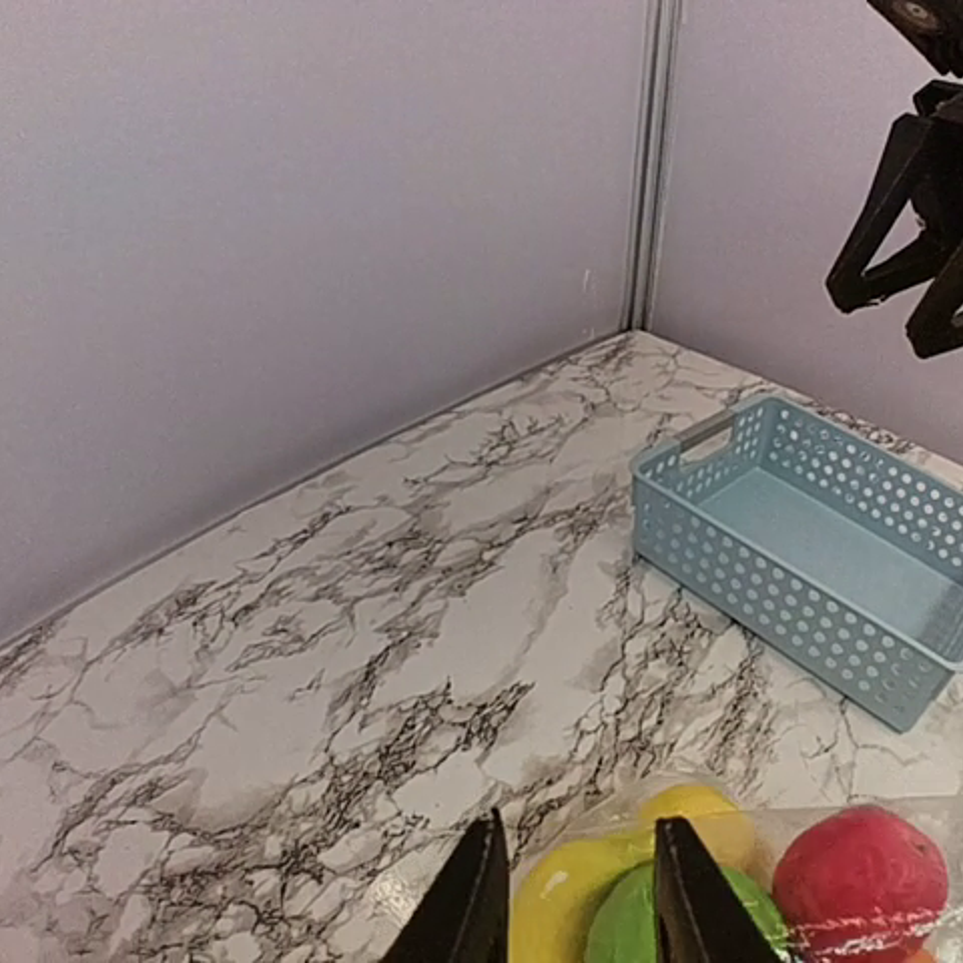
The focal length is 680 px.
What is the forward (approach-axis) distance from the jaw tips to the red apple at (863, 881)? around 81 mm
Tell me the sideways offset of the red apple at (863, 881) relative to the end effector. 118 mm to the right
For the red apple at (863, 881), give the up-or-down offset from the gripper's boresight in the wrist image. 153 mm down
